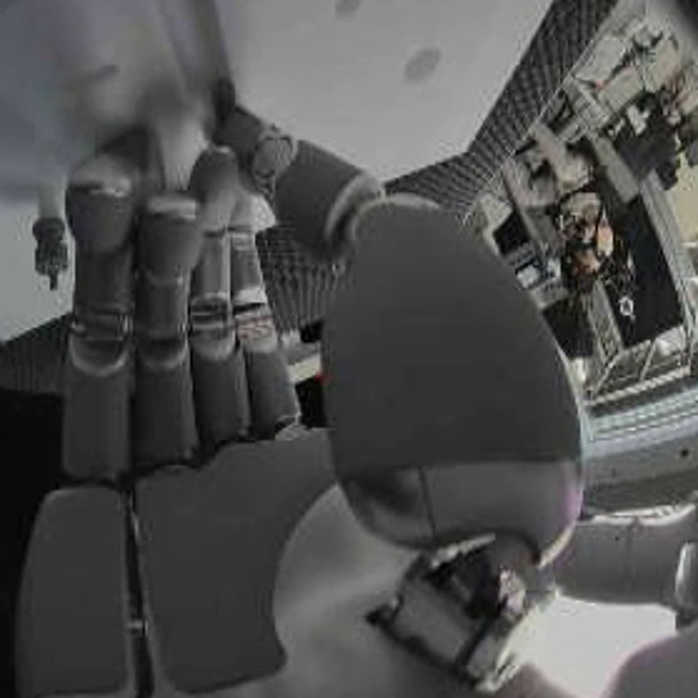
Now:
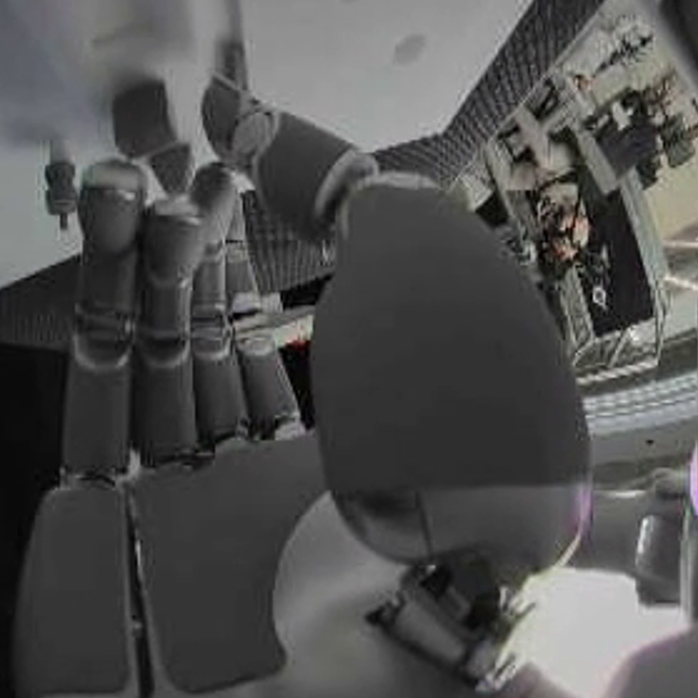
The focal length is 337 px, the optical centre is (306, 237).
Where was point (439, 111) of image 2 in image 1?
[459, 130]
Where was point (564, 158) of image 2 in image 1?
[583, 169]
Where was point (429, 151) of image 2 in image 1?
[449, 173]
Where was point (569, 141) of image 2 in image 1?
[586, 150]
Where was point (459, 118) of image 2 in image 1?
[481, 137]
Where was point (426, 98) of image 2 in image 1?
[444, 118]
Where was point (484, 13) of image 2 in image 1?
[499, 21]
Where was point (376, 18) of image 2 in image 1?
[382, 36]
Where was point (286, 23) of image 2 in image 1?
[282, 50]
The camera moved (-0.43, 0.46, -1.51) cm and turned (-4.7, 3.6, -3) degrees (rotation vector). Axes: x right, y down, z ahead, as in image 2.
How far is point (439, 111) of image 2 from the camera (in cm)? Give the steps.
Match in image 1: (459, 130)
Lens distortion: too large to triangulate
Estimated depth: about 22.3 cm
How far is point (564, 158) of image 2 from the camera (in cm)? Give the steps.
Match in image 1: (583, 169)
Lens distortion: too large to triangulate
Estimated depth: about 192.6 cm
